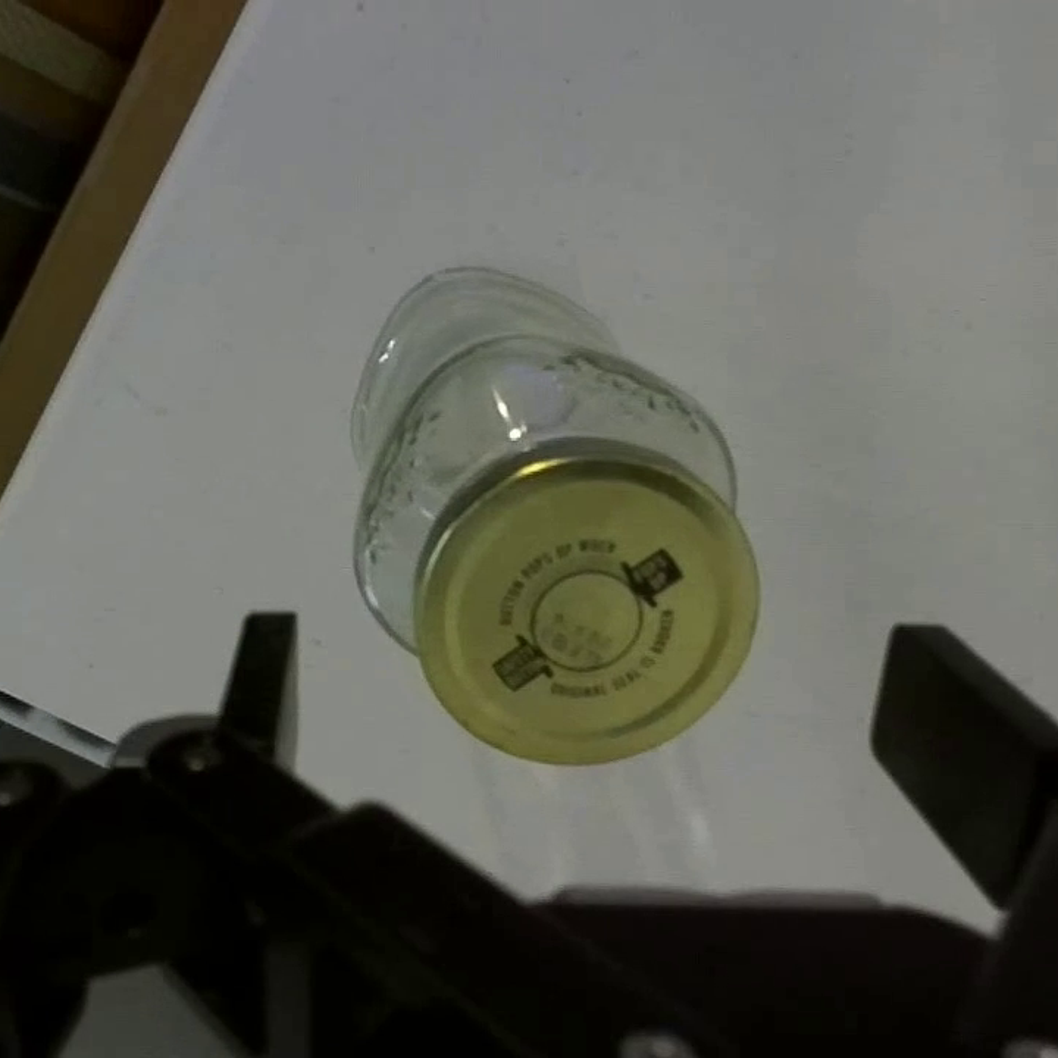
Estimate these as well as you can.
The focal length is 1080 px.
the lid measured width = 64 millimetres
